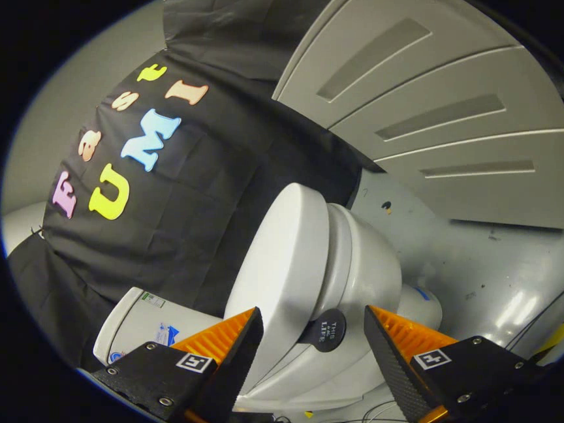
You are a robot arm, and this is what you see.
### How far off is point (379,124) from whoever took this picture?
0.27 meters.

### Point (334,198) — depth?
1.32 meters.

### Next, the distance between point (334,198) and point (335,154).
0.34 meters.

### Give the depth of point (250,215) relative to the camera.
1.21 meters.

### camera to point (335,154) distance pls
1.31 meters.

